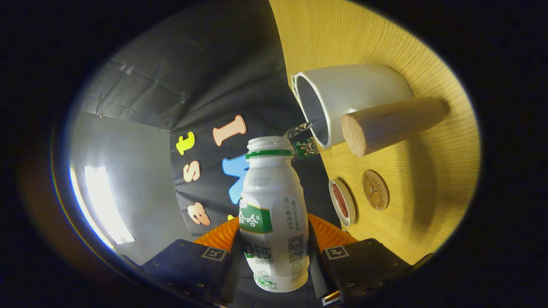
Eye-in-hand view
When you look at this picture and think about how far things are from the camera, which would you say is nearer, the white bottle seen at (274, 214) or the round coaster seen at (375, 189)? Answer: The white bottle is closer to the camera.
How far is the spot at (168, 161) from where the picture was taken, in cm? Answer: Maybe 116.4cm.
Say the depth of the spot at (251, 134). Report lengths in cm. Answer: 92.1cm.
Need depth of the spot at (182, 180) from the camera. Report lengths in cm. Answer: Roughly 106.9cm.
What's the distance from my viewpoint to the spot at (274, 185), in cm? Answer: 9.5cm or so.
